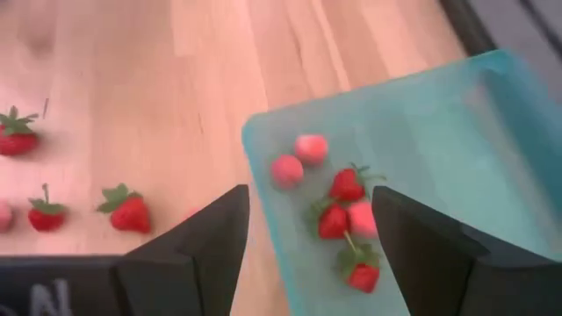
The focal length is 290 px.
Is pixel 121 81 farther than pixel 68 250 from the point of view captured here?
Yes

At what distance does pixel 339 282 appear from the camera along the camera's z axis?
0.813ft

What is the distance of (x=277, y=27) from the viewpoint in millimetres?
346

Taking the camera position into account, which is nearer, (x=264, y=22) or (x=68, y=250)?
(x=68, y=250)

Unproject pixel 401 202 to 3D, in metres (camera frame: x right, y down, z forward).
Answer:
(0.038, 0.014, 0.089)

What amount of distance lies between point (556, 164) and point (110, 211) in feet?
1.337

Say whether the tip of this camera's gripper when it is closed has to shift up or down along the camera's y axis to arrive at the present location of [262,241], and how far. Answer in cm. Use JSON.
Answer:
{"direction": "down", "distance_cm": 5.8}

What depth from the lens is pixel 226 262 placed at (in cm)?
8.7

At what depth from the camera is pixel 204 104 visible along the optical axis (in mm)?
307

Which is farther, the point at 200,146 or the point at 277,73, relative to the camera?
the point at 277,73

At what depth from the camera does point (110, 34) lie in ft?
1.107

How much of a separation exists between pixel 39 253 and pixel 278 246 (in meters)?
0.213

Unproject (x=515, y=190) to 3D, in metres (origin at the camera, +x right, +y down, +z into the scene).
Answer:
(0.234, 0.033, 0.281)

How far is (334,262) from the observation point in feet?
0.832

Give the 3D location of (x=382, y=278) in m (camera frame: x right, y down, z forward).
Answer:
(0.090, 0.107, 0.250)

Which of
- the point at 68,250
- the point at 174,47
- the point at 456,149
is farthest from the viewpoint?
the point at 174,47

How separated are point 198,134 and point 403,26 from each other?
0.282 m

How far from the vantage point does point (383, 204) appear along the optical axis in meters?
0.092

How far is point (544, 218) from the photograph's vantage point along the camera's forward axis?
270 millimetres

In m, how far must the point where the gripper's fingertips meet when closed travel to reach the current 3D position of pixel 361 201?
0.157

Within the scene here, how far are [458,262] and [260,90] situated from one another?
0.914ft

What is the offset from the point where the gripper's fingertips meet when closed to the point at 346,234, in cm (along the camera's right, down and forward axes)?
(4.5, 4.7, 13.1)

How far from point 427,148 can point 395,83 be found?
8.2cm

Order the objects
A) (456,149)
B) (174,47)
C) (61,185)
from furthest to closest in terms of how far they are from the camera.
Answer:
(174,47) → (456,149) → (61,185)

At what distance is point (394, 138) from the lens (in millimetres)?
298

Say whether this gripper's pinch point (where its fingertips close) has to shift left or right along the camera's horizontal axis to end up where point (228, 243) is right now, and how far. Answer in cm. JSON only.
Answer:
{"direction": "left", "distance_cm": 2.6}

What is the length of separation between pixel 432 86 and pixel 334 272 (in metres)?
0.232
